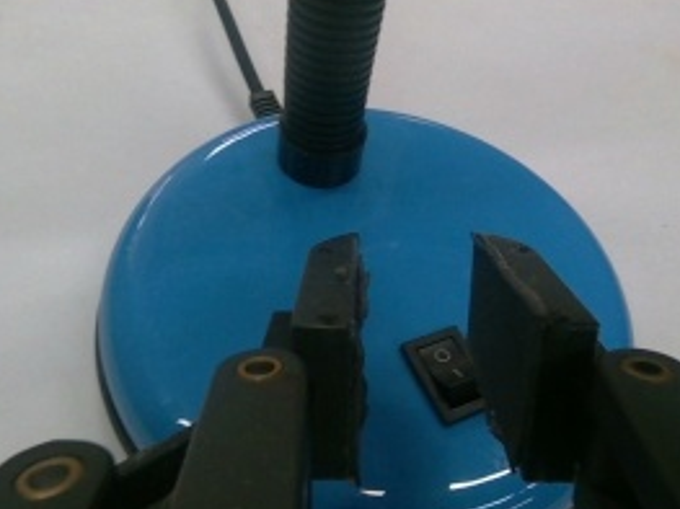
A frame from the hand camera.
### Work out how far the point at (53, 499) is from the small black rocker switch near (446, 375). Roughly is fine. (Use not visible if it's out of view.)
3 inches

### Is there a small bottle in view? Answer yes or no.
No

